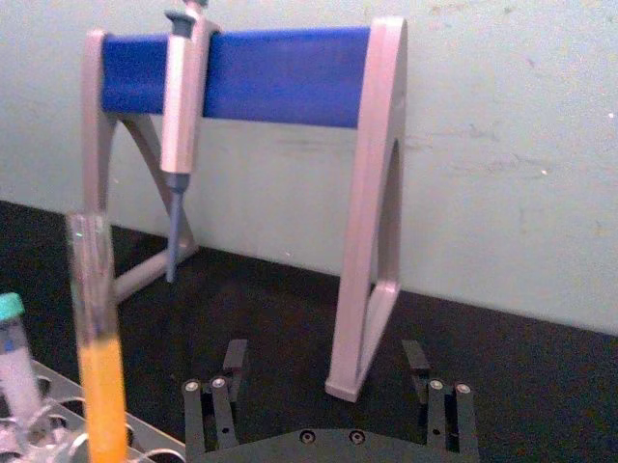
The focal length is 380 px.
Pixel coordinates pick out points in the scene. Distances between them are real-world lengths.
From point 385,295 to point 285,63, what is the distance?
0.827ft

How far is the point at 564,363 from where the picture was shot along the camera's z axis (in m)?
0.34

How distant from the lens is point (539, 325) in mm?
383

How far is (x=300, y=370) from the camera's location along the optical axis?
335mm

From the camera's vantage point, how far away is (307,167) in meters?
0.44

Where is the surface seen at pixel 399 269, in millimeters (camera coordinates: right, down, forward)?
(99, 41, 407)

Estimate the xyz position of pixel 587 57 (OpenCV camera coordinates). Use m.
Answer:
(0.226, -0.140, 0.303)

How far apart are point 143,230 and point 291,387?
394mm

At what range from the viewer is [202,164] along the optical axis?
19.68 inches

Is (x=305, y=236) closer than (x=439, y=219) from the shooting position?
No

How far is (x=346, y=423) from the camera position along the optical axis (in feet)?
0.94

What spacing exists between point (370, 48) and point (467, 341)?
0.28m

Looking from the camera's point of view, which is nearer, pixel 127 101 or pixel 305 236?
pixel 127 101

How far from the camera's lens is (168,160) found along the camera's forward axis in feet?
0.99

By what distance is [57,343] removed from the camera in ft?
1.19

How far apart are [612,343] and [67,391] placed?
454 mm

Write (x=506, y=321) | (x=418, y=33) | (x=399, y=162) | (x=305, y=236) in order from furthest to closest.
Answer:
(x=305, y=236)
(x=506, y=321)
(x=418, y=33)
(x=399, y=162)

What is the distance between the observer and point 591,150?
326 mm

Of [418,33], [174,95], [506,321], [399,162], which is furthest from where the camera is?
[506,321]

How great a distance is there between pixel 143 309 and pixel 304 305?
0.18m

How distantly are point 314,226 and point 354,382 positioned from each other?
214 mm

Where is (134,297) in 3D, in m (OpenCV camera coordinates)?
(-0.198, 0.076, 0.435)

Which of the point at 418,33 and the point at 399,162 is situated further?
the point at 418,33
